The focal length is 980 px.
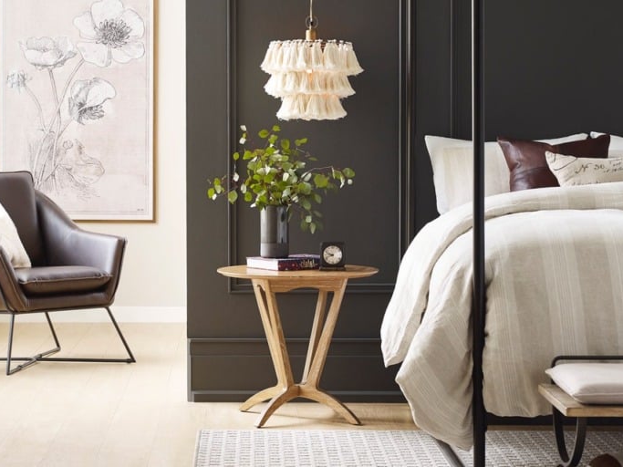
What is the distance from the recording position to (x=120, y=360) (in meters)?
4.84

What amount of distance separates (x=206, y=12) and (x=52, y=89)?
7.45ft

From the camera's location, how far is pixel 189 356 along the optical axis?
13.3 ft

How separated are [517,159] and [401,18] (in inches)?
31.1

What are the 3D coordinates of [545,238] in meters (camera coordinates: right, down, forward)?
(0.64, 0.01, 2.66)

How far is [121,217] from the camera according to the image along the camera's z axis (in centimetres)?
609

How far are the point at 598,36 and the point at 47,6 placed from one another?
3.40 m

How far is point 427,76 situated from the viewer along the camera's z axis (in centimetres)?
414

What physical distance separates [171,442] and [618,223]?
5.43 feet

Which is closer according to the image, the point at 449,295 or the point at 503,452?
the point at 449,295

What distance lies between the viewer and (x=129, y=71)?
6049 mm

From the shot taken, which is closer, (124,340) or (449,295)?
(449,295)

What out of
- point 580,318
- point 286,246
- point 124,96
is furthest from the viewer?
point 124,96

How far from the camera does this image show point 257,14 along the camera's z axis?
409 cm

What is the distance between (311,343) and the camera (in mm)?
3728

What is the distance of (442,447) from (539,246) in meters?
0.86

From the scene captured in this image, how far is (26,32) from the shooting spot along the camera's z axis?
6001 millimetres

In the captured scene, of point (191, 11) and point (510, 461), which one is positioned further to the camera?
point (191, 11)

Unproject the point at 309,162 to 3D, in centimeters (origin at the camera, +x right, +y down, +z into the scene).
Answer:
(-1, -30, 412)

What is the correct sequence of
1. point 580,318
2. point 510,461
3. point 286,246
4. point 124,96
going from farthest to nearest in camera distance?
point 124,96 > point 286,246 > point 510,461 > point 580,318

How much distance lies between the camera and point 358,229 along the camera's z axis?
13.5 feet

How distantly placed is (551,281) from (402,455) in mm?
900

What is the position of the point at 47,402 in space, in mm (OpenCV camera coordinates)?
(-1058, 680, 3954)
